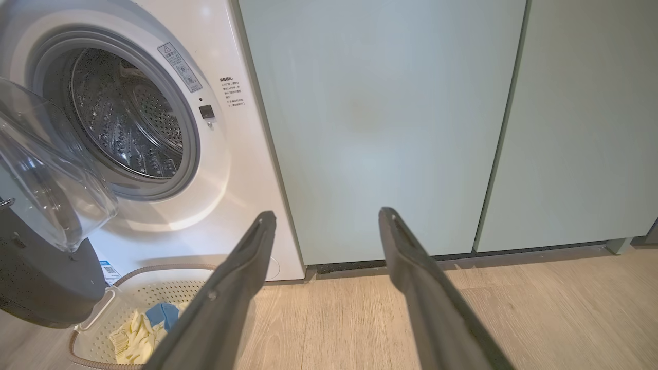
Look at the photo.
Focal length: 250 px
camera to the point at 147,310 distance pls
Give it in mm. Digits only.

625

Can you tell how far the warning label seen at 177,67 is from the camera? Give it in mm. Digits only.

419

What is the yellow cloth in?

a laundry basket

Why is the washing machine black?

The washing machine is actually white, not black.

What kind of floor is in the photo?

The floor is light brown with a wood-grain look.

